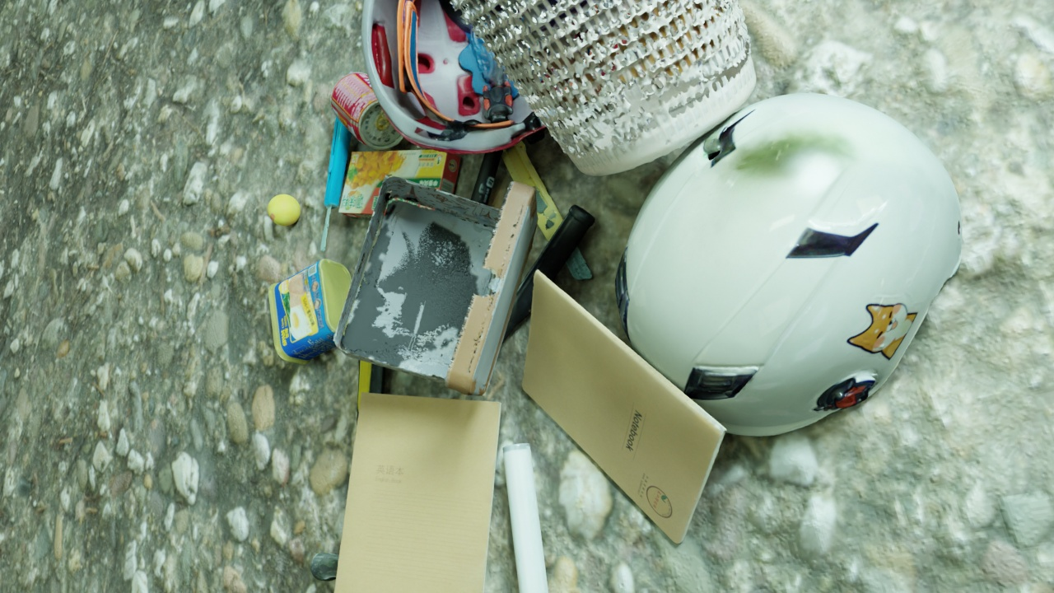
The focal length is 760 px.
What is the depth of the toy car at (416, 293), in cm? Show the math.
Opposite edges: (428, 223), (428, 362)
Actual size across the view ≈ 14.8 cm
Size in the image = 362 - 223 = 139 px
Depth = focal length * actual size / size in the image = 760 * 14.8 / 139 = 80.9 cm
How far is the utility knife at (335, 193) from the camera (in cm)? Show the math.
Opposite edges: (343, 124), (323, 252)
Actual size across the view ≈ 15.7 cm
Size in the image = sqrt((343 - 323)^2 + (252 - 124)^2) = 130 px
Depth = focal length * actual size / size in the image = 760 * 15.7 / 130 = 91.8 cm
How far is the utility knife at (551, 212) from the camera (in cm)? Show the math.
Opposite edges: (511, 147), (582, 280)
Actual size across the view ≈ 15.2 cm
Size in the image = sqrt((582 - 511)^2 + (280 - 147)^2) = 151 px
Depth = focal length * actual size / size in the image = 760 * 15.2 / 151 = 76.5 cm
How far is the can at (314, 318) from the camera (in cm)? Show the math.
Opposite edges: (309, 265), (309, 360)
Actual size across the view ≈ 11.1 cm
Size in the image = 360 - 265 = 95 px
Depth = focal length * actual size / size in the image = 760 * 11.1 / 95 = 88.8 cm
